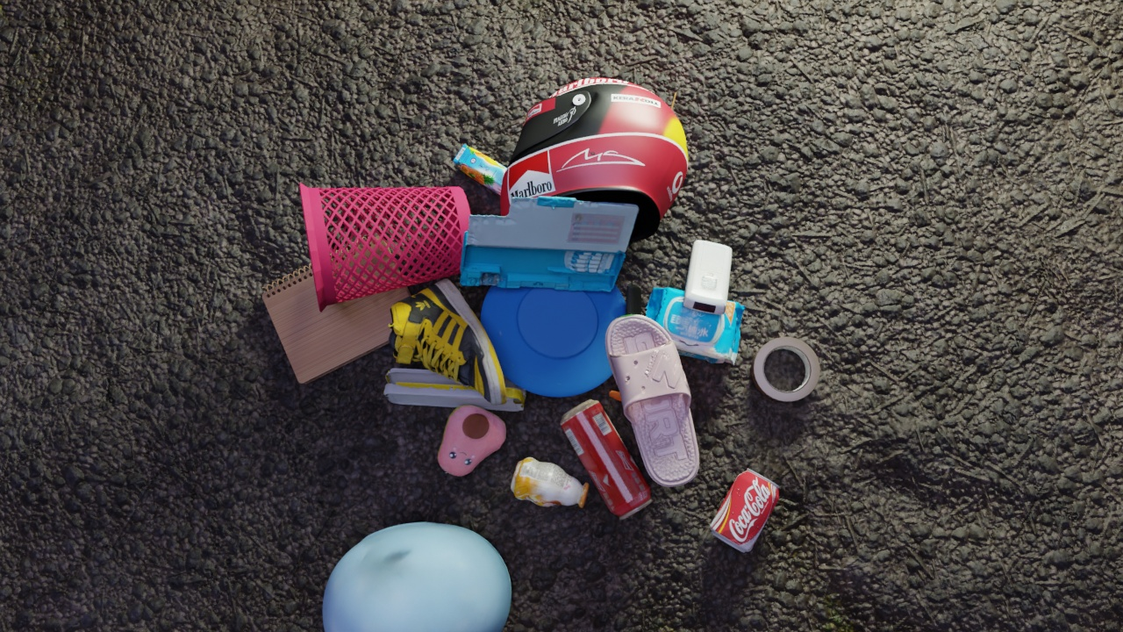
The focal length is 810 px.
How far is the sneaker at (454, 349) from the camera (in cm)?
114.8
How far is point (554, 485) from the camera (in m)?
1.131
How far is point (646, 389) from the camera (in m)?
1.039
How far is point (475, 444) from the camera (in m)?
1.160
